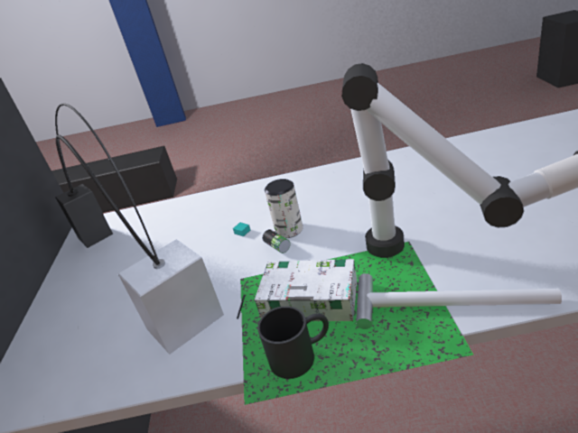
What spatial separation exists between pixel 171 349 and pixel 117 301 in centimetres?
22.3

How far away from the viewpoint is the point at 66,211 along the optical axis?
3.634 ft

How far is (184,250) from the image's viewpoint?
81.6 centimetres

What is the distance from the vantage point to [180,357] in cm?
80.5

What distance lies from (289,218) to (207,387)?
0.40 m

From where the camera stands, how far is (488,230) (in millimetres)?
927

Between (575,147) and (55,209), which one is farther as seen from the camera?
(55,209)

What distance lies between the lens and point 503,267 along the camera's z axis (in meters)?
0.83

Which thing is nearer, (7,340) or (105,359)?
(105,359)

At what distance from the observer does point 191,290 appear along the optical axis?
80.0 cm

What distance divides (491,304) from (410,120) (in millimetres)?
331

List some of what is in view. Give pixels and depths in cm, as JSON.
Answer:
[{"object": "mug", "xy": [292, 351], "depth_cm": 69.0}, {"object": "hammer", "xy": [444, 299], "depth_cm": 77.1}, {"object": "battery", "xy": [276, 241], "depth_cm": 98.2}, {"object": "box", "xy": [310, 288], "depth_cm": 80.7}]

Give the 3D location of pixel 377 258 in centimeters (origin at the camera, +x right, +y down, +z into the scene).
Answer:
(17.8, 8.4, 92.0)

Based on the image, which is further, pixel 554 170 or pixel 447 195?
pixel 447 195

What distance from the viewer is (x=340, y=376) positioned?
71.0 centimetres

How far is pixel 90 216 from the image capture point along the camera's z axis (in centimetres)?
114.2

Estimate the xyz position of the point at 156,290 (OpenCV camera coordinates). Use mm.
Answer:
(-216, 122, 752)

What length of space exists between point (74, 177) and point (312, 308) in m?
2.30
